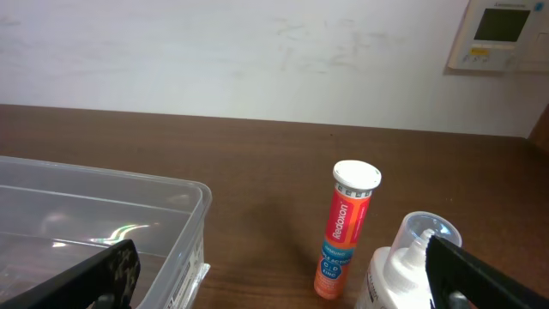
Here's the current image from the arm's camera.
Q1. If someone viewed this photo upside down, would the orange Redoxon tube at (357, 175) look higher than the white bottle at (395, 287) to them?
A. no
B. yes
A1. A

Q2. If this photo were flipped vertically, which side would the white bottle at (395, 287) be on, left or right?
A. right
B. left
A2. A

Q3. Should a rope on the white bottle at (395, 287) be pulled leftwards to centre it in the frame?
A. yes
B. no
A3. A

